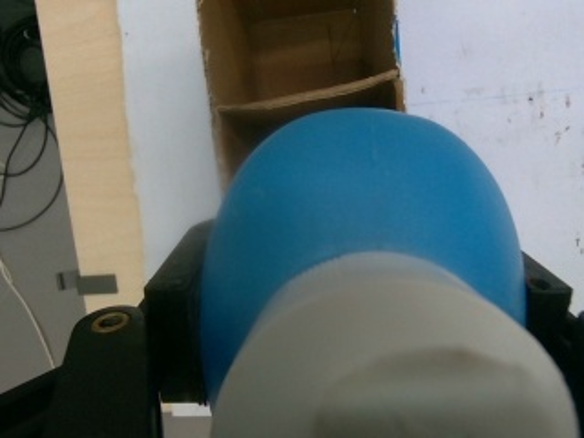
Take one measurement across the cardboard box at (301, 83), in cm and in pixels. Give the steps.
Real size ≈ 9.8 cm
Edge pixels: (211, 94), (398, 73)
Size in pixels = √((398 - 211)² + (94 - 73)²) = 188 px
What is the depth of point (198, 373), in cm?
8.9
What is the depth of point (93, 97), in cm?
39.5
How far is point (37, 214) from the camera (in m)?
1.114
